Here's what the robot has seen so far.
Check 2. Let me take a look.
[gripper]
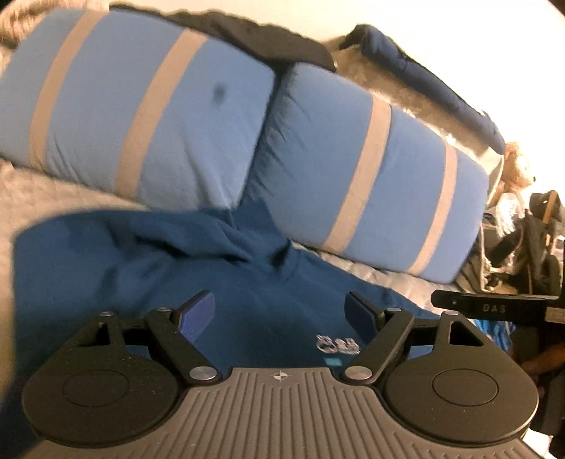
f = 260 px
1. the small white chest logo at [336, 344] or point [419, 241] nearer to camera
The small white chest logo at [336, 344].
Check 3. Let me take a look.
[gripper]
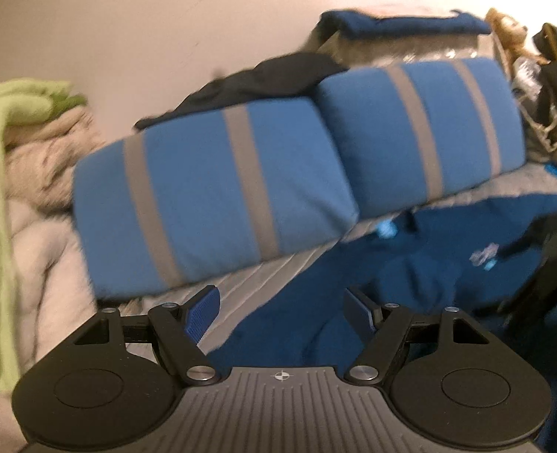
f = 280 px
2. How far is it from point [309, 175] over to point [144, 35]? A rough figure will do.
69 centimetres.
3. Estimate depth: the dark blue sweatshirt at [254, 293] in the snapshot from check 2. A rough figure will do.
31 centimetres.
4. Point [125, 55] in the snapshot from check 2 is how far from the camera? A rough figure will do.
28 centimetres.
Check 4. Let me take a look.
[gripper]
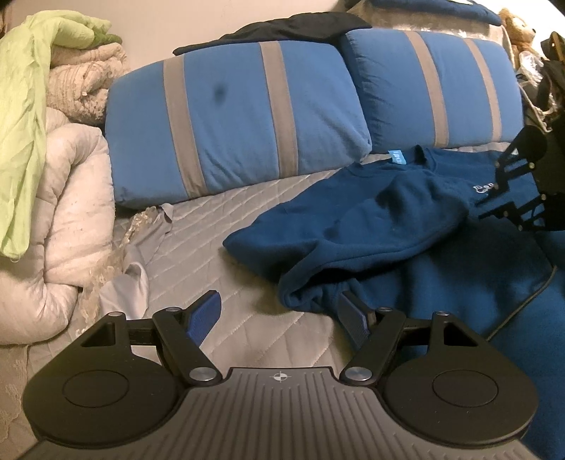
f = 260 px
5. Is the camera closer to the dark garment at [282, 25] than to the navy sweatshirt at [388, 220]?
No.
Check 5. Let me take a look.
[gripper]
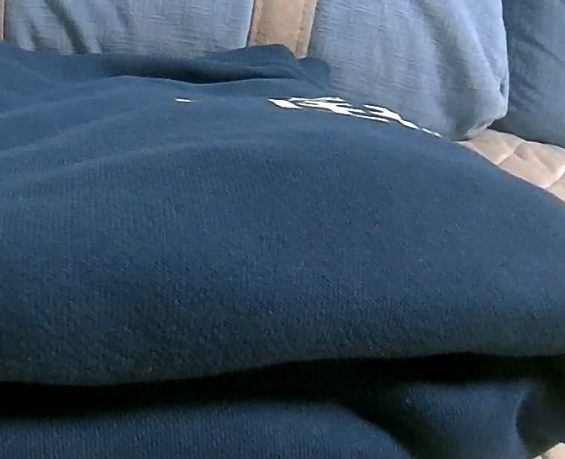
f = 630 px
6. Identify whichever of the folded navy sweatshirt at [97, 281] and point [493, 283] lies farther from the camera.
Point [493, 283].
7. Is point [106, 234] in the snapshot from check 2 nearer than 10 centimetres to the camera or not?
No.
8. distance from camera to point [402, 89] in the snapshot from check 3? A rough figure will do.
48 centimetres.
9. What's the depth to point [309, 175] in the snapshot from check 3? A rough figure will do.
49 centimetres.
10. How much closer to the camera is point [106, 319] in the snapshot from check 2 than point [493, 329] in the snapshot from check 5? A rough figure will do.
3 centimetres.
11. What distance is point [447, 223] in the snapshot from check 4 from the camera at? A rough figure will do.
25 centimetres.
